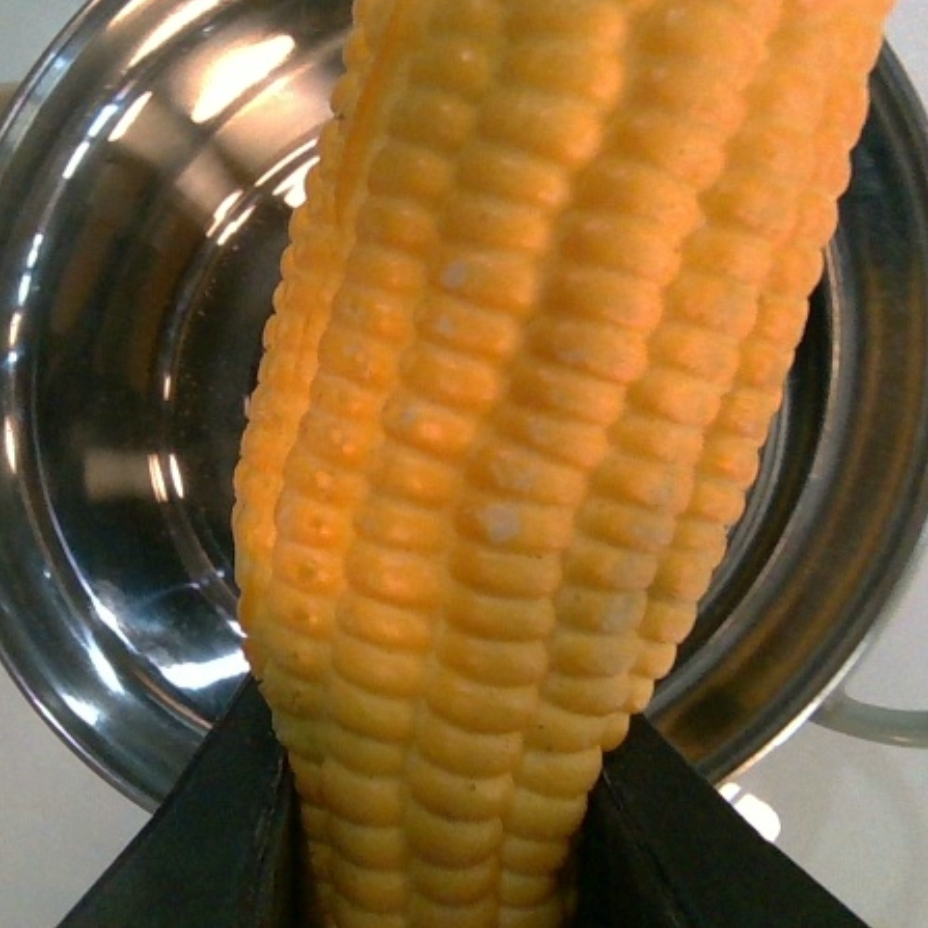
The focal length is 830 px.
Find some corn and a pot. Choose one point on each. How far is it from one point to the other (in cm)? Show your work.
Corn: at (563, 227), depth ≈ 6.3 cm
Pot: at (115, 248), depth ≈ 24.6 cm
Gap across the image ≈ 9.7 cm
Depth gap = 24.6 − 6.3 = 18.3 cm
Straight-line distance = √(gap across the image² + depth gap²) = √(9.7² + 18.3²) = 20.7 cm
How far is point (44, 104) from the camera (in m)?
0.220
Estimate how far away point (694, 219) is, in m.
0.063
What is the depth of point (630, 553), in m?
0.067
